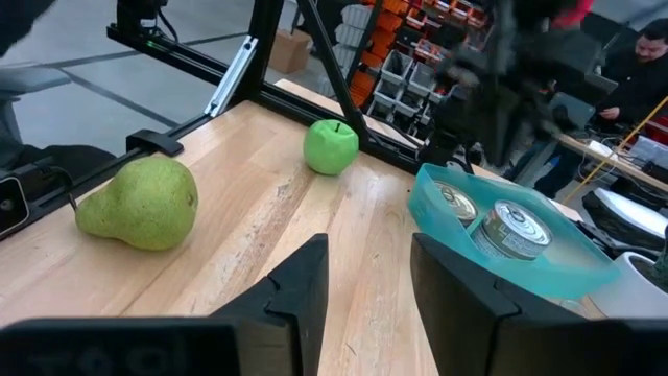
Pick the item nearer the photo's right edge: the pear or the apple?
=> the apple
To grab the pear from the side while staying clear of the apple, approach from its right or left side, camera's view?
=> left
Suppose a lens blur is added that grows stronger with distance from the camera. Which of the pear or the apple would be less blurred?
=> the pear
Reading the picture upward from its lower edge, which comes last, the pear or the apple?
=> the apple
